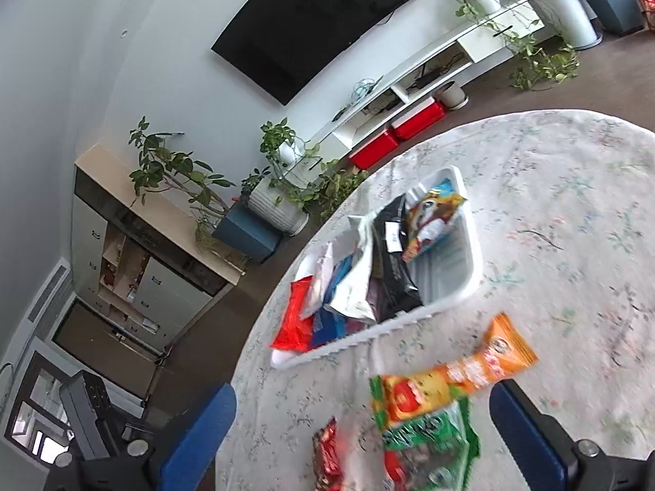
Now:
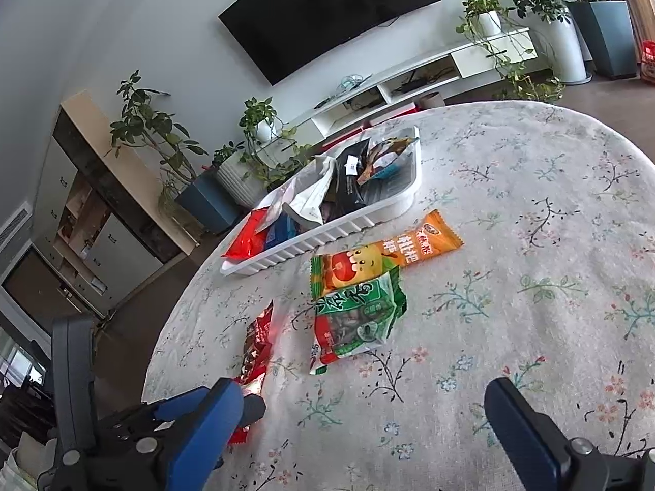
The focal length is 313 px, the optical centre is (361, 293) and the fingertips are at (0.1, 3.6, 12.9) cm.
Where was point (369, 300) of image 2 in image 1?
[439, 437]
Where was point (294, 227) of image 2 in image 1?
[341, 318]
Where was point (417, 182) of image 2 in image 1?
[474, 269]
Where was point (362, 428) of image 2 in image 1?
out of view
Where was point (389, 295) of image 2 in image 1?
[460, 431]
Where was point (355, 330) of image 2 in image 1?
[427, 473]
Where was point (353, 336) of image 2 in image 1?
[426, 480]
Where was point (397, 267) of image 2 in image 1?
[466, 396]
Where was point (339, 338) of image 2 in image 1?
[411, 475]
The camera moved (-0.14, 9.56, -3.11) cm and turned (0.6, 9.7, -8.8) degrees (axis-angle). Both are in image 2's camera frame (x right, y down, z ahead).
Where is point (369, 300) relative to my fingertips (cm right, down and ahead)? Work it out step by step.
Match in image 1: (439, 437)
Lens distortion: too large to triangulate
Depth ≈ 21.8 cm
Right of the camera = (x - centre x) · depth / focal length = (369 - 361) · 21.8 / 313 = 0.6 cm
Down from the camera = (y - centre y) · depth / focal length = (300 - 293) · 21.8 / 313 = 0.5 cm
From the fingertips = (right, down, depth) - fingertips = (0.6, 0.5, 21.8) - (0.1, 3.6, 12.9) = (0.5, -3.1, 8.9) cm
Between the fingers? no
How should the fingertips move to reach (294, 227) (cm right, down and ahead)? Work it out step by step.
Match in image 1: (341, 318)
Lens distortion: small
With the camera's turn undone = (341, 318) rotated by (-0.6, -9.7, 8.8) degrees = (283, 314)
Disparity in y = 314 - 227 = 87 px
Pixels from centre = 314 - 293 = 21 px
Depth = (focal length · move down - pixels from centre · move ahead) / disparity = (313 · 9.56 - 21 · (-3.11)) / 87 = (2992.28 - (-65.31)) / 87 = 3057.59 / 87 = 35.1 cm
Right of the camera ≈ -7.9 cm
Down from the camera ≈ -7.7 cm
From the fingertips = (right, down, depth) - fingertips = (-7.9, -7.7, 35.1) - (0.1, 3.6, 12.9) = (-8.0, -11.3, 22.2) cm
Between the fingers? no
